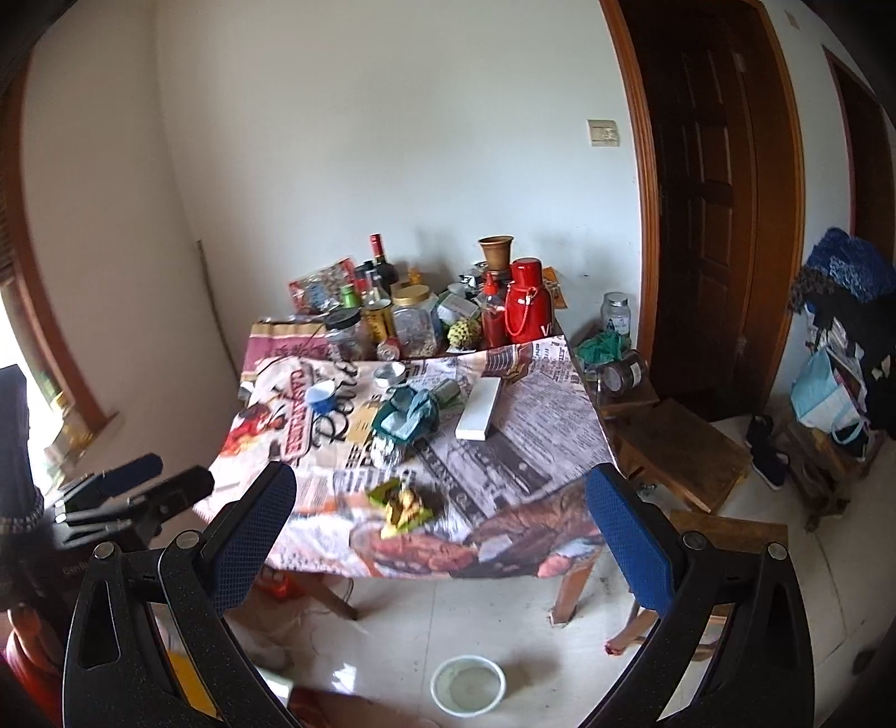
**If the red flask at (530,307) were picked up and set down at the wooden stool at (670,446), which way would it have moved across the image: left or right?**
Right

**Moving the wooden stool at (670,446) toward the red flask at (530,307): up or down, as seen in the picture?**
Up

